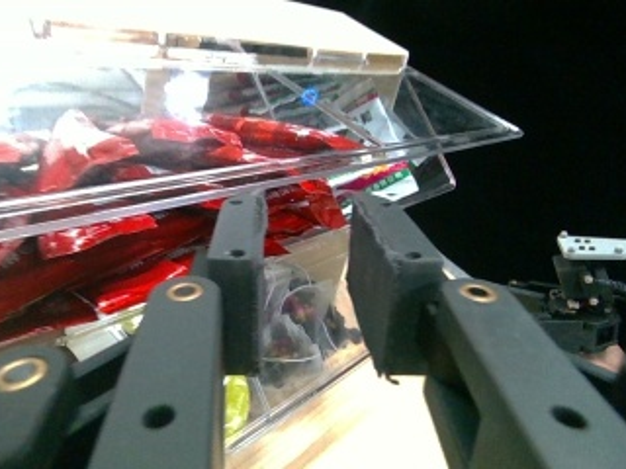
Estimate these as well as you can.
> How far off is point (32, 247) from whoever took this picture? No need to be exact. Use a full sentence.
Along the camera's viewing axis, point (32, 247) is 0.09 m out.
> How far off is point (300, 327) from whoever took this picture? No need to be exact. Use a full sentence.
Along the camera's viewing axis, point (300, 327) is 0.30 m out.
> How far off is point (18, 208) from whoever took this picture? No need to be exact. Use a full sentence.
Along the camera's viewing axis, point (18, 208) is 0.08 m out.
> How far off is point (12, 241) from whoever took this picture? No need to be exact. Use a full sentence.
Along the camera's viewing axis, point (12, 241) is 0.09 m out.
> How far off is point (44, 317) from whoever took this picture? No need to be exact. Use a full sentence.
Along the camera's viewing axis, point (44, 317) is 0.10 m out.
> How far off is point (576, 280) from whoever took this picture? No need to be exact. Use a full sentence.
Along the camera's viewing axis, point (576, 280) is 0.37 m out.
